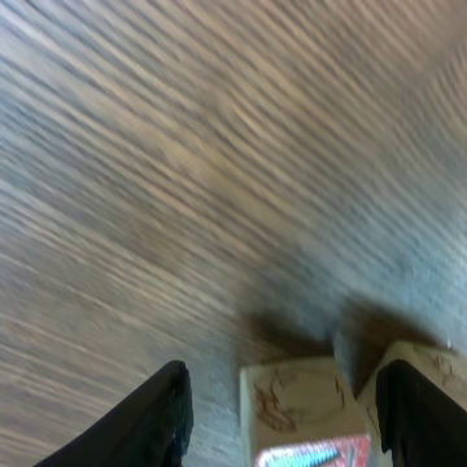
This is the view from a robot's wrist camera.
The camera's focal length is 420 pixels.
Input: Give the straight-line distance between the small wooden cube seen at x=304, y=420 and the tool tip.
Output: Something like 2.0 cm.
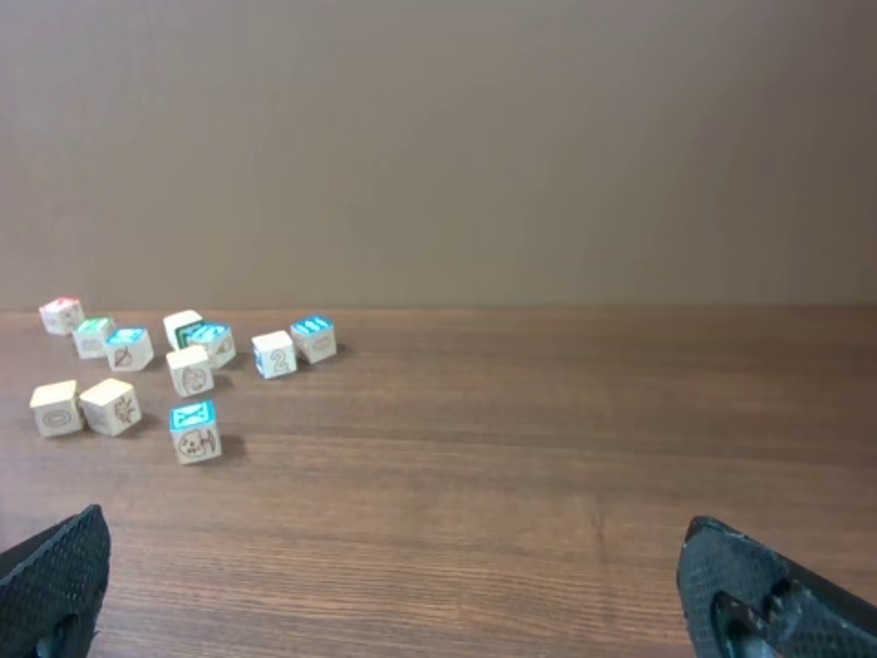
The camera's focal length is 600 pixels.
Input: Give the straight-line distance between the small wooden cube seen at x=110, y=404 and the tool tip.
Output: Something like 41.4 cm.
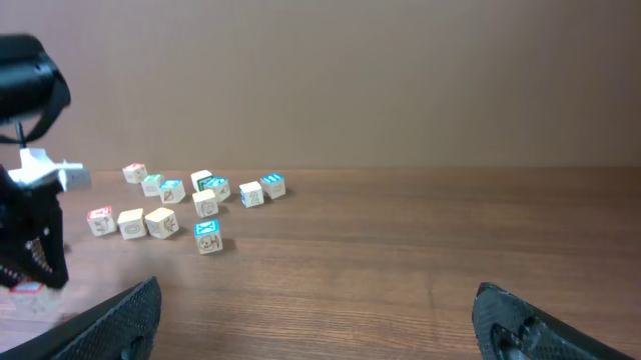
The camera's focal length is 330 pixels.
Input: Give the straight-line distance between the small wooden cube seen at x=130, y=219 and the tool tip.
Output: Something like 43.9 cm.
